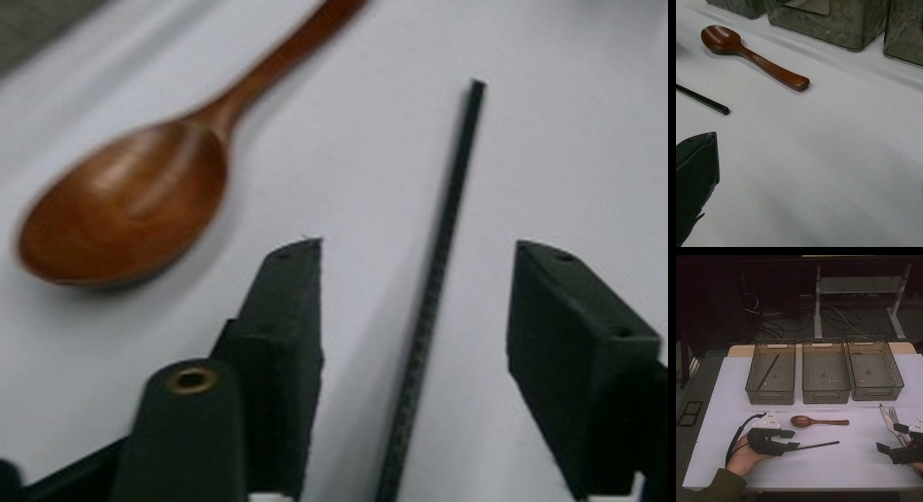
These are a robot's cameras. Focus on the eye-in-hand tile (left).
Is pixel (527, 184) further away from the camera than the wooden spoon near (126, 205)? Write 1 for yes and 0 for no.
1
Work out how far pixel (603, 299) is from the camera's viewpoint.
0.078 meters
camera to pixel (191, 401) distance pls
0.066 meters
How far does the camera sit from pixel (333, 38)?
0.224 meters
